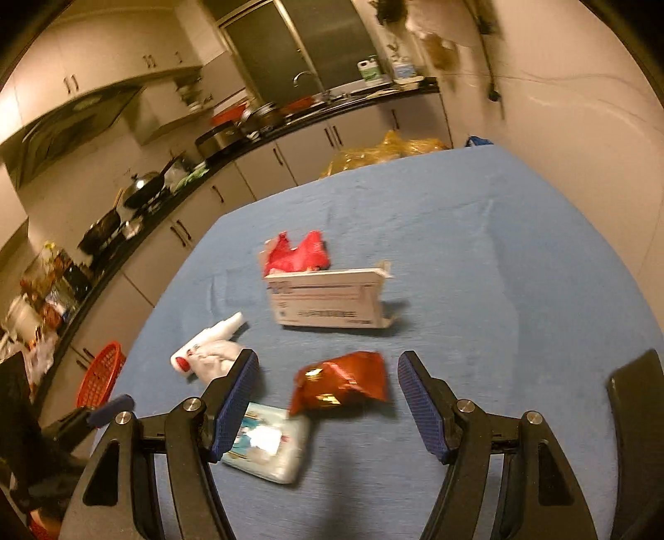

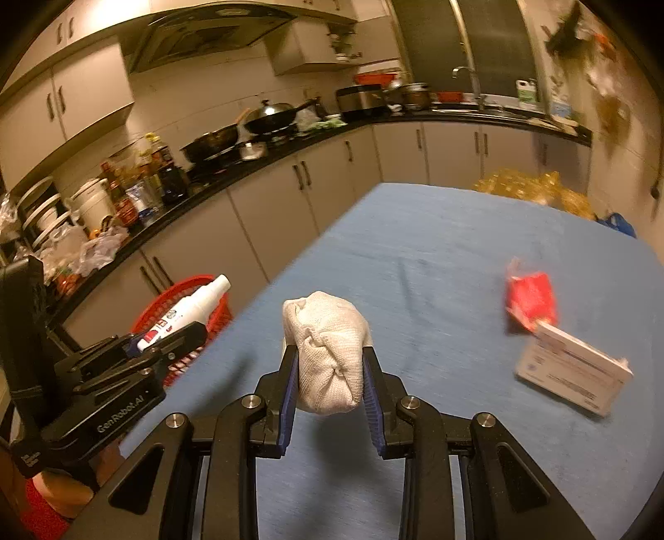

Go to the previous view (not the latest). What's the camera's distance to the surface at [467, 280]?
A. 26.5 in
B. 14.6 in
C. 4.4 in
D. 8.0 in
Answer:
D. 8.0 in
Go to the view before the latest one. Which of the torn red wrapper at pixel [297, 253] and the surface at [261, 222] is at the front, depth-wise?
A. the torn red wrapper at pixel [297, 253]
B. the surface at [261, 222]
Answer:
A. the torn red wrapper at pixel [297, 253]
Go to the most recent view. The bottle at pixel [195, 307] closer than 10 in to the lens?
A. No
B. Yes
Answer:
B. Yes
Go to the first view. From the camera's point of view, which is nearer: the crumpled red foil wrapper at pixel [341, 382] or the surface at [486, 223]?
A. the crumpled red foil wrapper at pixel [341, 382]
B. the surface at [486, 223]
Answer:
A. the crumpled red foil wrapper at pixel [341, 382]
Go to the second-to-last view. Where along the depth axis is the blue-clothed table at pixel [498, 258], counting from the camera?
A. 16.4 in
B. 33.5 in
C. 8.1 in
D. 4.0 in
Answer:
C. 8.1 in
